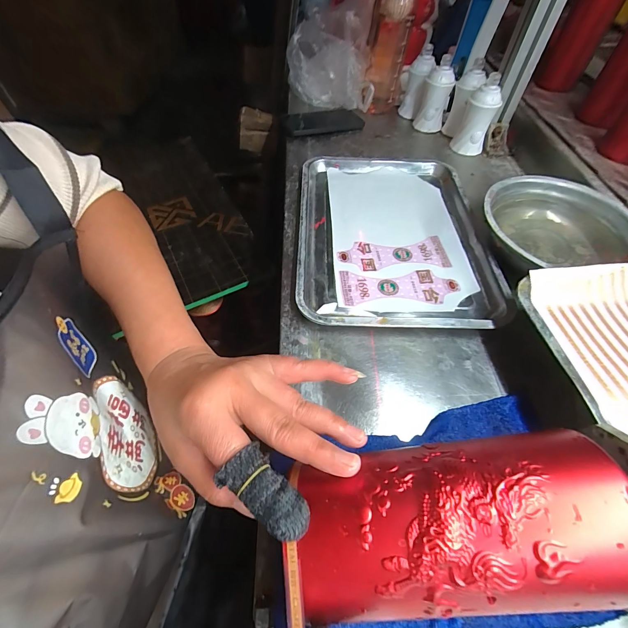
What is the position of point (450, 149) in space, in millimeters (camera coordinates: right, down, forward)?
(266, -319, 607)

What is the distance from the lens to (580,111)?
65.3 cm

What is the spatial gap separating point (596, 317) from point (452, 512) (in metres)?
0.288

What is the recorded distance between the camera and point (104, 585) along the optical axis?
0.570ft

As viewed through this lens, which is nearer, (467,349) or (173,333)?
(173,333)

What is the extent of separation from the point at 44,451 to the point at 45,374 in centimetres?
4.2

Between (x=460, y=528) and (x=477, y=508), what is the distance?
0.013m

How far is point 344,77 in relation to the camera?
664 mm

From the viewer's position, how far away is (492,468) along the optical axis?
166mm

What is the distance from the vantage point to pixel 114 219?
0.289 metres

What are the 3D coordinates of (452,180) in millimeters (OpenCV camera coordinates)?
(232, -224, 522)

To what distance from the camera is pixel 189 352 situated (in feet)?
0.788

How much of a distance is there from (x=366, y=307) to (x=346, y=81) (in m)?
0.569

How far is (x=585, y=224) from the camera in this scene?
17.61 inches

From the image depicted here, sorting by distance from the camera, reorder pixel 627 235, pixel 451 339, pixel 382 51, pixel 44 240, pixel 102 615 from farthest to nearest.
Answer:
pixel 382 51
pixel 627 235
pixel 451 339
pixel 44 240
pixel 102 615

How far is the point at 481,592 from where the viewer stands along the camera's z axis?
0.145m

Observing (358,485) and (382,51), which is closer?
(358,485)

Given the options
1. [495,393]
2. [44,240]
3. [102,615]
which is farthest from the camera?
[495,393]

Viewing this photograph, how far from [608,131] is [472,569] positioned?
0.792 metres

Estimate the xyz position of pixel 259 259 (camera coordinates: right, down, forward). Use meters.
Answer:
(-0.111, -0.110, 0.633)

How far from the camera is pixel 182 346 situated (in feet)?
0.801

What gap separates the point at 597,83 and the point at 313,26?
0.599 meters

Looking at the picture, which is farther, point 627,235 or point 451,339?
point 627,235
